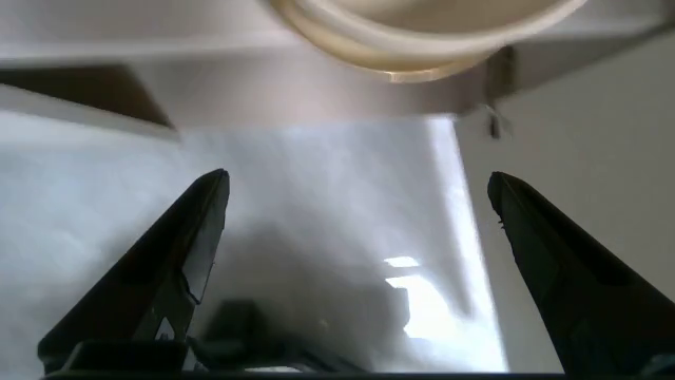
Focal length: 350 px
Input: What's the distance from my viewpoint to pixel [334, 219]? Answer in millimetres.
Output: 591 millimetres
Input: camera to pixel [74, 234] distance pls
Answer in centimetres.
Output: 56.8 centimetres
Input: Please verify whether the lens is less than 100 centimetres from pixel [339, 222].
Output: yep
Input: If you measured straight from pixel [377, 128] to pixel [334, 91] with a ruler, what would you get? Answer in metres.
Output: 0.185 metres
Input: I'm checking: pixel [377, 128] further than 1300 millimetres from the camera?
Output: nope
